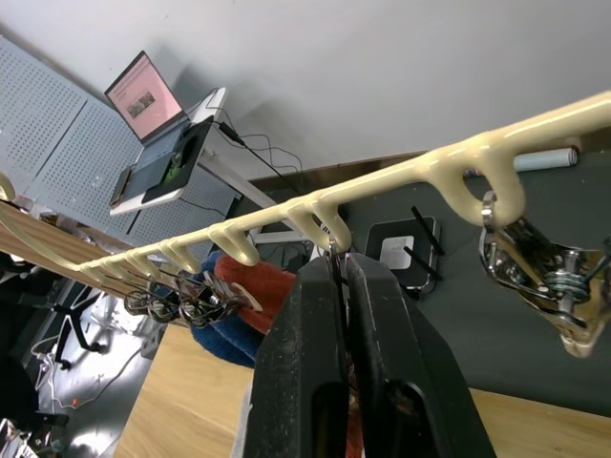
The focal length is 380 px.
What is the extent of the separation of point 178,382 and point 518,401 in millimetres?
417

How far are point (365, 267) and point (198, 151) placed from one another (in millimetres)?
956

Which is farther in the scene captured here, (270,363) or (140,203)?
(140,203)

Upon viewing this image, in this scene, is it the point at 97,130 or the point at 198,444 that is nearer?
the point at 198,444

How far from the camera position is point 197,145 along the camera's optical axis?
99.2 centimetres

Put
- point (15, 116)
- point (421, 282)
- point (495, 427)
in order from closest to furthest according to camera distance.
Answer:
1. point (495, 427)
2. point (421, 282)
3. point (15, 116)

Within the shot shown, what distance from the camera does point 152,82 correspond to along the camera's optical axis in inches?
45.06

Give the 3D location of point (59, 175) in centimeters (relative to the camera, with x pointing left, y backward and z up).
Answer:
(95.6, -143.4, 19.8)

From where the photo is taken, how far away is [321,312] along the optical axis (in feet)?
0.23

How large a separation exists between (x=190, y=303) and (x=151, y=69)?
1176mm

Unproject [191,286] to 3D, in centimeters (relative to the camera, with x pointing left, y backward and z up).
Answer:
(4.4, -14.3, -2.3)

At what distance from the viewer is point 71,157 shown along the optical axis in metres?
1.46

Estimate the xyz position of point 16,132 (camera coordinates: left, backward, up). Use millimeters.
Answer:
(1058, -1348, 345)

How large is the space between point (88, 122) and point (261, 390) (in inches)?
68.35

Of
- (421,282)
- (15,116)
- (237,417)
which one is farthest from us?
(15,116)

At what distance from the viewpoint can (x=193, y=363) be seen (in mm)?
502

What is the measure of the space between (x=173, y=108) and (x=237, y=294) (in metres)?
1.15

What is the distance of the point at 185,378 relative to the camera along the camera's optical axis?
49.7cm

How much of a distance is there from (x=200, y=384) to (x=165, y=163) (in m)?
0.79

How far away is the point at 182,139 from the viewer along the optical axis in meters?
1.08

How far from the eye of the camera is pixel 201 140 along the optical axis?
97.5 centimetres

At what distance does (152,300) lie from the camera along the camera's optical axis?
0.15m

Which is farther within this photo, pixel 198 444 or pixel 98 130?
pixel 98 130
